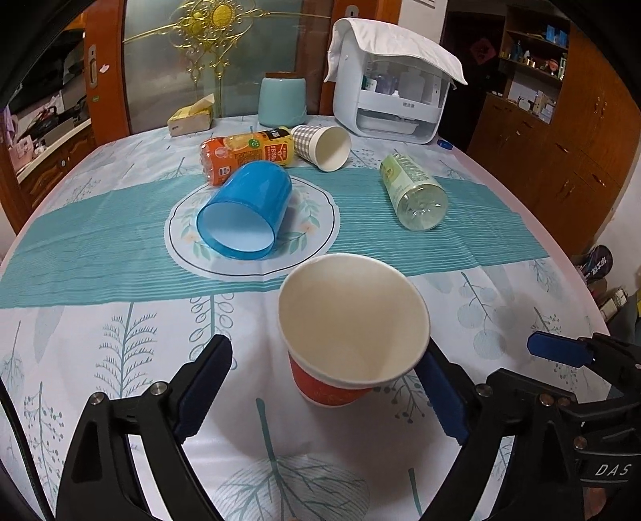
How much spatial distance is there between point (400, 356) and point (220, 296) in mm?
148

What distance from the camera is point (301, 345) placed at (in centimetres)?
9.6

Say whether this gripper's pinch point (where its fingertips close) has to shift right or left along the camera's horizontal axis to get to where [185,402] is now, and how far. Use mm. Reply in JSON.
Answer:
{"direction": "left", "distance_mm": 44}

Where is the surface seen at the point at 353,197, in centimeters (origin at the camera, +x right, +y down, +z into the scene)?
(4.5, -9.7, 31.0)

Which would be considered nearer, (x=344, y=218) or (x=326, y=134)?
(x=344, y=218)

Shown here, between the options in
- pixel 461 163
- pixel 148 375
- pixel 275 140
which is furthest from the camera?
pixel 461 163

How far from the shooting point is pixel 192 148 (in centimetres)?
39.0

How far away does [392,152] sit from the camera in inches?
18.04

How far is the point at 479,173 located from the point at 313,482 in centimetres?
68.0

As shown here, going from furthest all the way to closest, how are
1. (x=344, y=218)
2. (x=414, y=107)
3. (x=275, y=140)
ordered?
(x=414, y=107) → (x=275, y=140) → (x=344, y=218)

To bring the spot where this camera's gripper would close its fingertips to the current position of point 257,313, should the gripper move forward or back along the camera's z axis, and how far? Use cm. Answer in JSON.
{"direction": "forward", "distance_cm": 5.5}

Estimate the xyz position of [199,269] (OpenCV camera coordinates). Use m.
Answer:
(-0.108, -0.003, 0.206)

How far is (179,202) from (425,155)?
1.671ft

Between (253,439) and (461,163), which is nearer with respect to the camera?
(253,439)

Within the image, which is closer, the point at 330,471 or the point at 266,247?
the point at 330,471

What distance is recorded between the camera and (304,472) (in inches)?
4.43

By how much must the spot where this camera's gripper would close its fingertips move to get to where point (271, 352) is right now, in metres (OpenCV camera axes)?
(-0.034, 0.022, 0.035)

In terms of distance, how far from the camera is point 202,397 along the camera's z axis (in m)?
0.08

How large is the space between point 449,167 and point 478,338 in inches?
17.09

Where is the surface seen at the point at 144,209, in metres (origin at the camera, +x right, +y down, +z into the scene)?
(-0.228, -0.082, 0.256)

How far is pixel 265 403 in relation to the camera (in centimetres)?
14.1

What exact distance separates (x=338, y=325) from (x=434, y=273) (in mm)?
164

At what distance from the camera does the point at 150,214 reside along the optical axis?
25.1 centimetres

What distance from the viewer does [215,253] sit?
221 mm

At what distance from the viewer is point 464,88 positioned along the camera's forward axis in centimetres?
137.8

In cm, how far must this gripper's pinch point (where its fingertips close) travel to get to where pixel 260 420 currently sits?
6.9

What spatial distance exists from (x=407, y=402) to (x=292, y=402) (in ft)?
0.26
